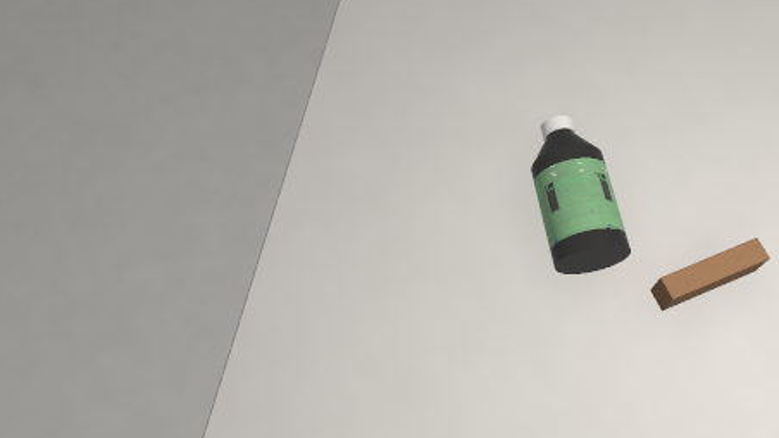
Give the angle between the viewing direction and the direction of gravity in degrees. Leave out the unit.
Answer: 24
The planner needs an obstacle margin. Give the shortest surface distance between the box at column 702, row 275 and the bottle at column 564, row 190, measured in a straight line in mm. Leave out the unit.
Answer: 31
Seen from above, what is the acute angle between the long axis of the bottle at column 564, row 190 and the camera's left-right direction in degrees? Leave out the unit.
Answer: 83
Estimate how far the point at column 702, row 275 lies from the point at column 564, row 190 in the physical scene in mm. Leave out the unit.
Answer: 134
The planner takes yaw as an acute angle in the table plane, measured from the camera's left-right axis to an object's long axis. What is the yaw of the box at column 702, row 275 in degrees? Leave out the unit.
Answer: 20
